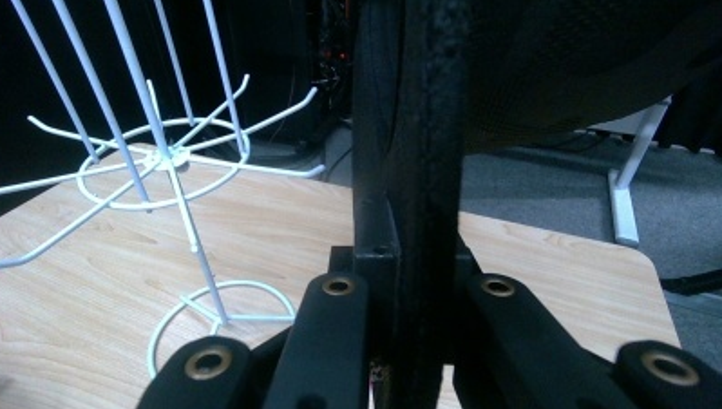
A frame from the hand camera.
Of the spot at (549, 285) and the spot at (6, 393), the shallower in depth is the spot at (6, 393).
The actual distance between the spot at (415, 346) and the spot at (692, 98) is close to 2.310 m.
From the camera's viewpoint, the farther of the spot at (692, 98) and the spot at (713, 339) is the spot at (692, 98).
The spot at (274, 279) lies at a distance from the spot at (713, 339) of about 1.248 m.
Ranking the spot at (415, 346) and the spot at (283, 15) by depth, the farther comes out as the spot at (283, 15).
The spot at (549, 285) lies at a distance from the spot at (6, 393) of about 0.520 m.
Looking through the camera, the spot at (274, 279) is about 0.430 m away.
